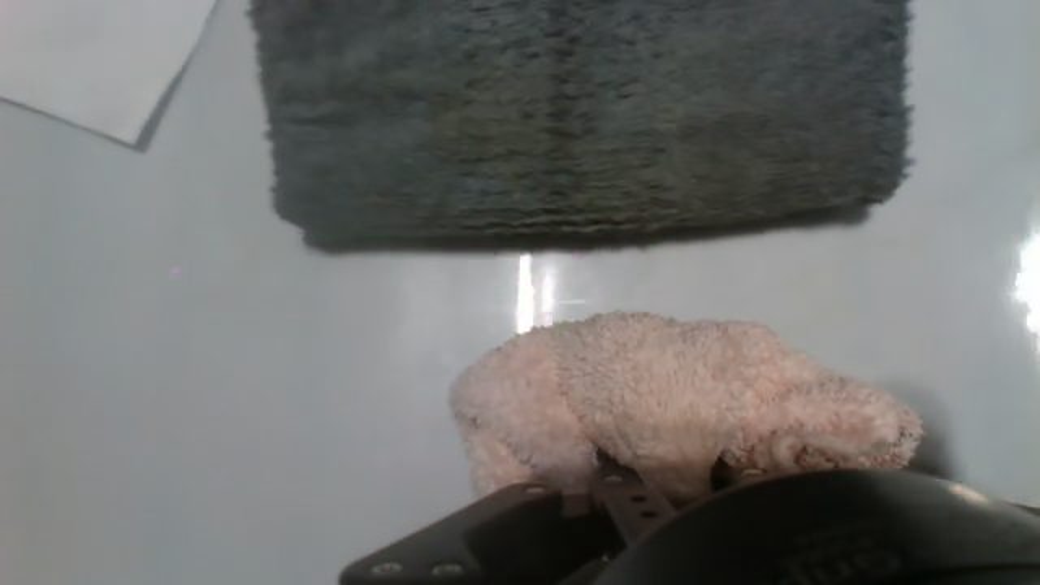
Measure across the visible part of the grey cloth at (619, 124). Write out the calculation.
Actual size: about 18.5 cm
Edge pixels: (270, 124), (907, 124)
Size in the image = 907 - 270 = 637 px
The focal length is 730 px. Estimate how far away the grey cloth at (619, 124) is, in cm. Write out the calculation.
Distance = focal length * actual size / size in the image = 730 * 18.5 / 637 = 21.2 cm
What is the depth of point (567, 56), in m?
0.210
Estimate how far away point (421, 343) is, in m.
0.247
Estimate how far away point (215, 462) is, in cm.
24.3
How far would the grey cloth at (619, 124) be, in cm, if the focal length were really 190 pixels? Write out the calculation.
Distance = focal length * actual size / size in the image = 190 * 18.5 / 637 = 5.5 cm
